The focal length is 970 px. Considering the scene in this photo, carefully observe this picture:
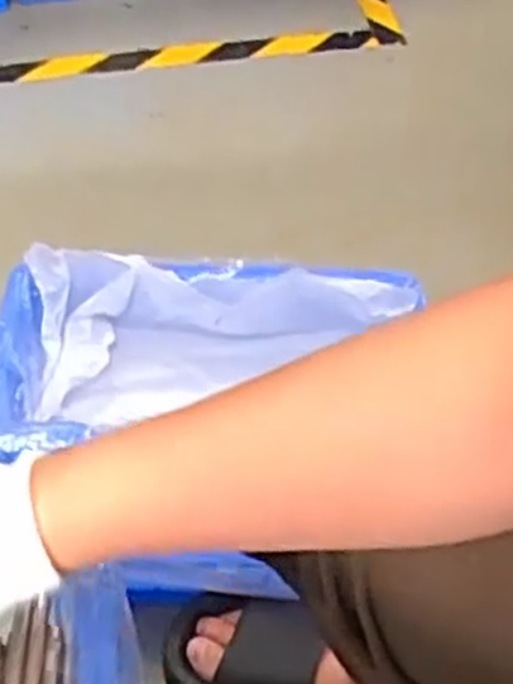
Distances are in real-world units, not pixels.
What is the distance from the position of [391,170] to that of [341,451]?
994 millimetres

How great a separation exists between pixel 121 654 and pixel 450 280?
3.212ft

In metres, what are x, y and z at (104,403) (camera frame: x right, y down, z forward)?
(-0.153, 0.061, 0.976)

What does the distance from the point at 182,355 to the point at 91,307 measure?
11.3cm

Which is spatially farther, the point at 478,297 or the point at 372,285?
the point at 372,285

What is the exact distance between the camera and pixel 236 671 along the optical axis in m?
0.763

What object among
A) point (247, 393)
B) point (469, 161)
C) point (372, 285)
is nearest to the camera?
point (247, 393)

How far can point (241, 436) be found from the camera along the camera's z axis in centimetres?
37.0

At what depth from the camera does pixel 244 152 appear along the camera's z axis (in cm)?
127.5

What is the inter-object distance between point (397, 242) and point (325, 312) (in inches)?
15.90

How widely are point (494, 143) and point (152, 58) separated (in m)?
0.481

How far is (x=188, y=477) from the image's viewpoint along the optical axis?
36.9 centimetres

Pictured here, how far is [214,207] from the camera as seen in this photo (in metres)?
1.267

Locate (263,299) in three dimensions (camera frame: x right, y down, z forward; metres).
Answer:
(0.006, -0.042, 0.921)

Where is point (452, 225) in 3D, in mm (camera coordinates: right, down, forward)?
(260, -156, 1300)

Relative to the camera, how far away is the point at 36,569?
366 mm

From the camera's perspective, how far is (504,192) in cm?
129.6

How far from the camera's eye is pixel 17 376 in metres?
0.867

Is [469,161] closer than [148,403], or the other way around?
[148,403]

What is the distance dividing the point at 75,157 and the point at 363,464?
3.046 ft

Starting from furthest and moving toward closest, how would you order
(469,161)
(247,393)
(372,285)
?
(469,161), (372,285), (247,393)

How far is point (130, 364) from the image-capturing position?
3.242 feet
